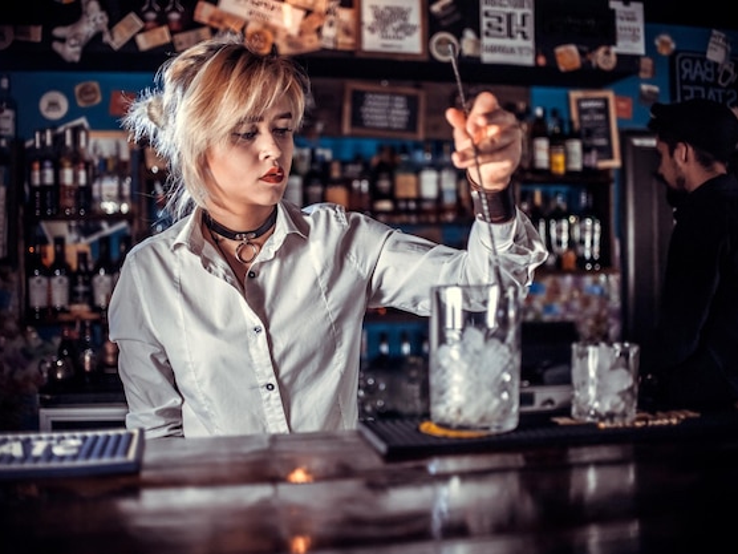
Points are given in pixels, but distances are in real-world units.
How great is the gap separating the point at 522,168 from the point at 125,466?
3583 millimetres

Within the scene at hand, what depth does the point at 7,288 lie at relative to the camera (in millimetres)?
3997

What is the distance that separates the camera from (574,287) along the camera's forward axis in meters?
4.59

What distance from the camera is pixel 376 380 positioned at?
3.97 m

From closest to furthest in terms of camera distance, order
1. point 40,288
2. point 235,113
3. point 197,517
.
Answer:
point 197,517 < point 235,113 < point 40,288

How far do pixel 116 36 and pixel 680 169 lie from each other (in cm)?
262

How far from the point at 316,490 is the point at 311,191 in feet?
10.5

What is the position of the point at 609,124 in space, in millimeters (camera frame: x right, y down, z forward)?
(1426, -904, 4474)

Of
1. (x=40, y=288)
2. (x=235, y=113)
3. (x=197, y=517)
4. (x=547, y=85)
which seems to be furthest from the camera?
(x=547, y=85)

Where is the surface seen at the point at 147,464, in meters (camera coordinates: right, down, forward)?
(-0.28, 0.23, 0.94)

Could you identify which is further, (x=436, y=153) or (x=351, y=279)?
(x=436, y=153)

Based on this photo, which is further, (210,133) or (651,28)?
(651,28)

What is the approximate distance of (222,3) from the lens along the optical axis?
3.76 m

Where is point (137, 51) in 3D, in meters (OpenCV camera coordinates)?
(-1.12, -1.09, 3.63)

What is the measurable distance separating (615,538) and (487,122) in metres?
0.62

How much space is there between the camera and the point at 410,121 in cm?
423

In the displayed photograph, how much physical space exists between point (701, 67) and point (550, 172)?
4.80ft

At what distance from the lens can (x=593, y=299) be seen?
462cm

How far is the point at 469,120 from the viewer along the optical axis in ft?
3.59

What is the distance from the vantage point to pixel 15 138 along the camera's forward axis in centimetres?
395

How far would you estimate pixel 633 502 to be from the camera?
2.56 feet

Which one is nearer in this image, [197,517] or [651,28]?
[197,517]

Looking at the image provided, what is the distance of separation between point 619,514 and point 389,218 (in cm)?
327
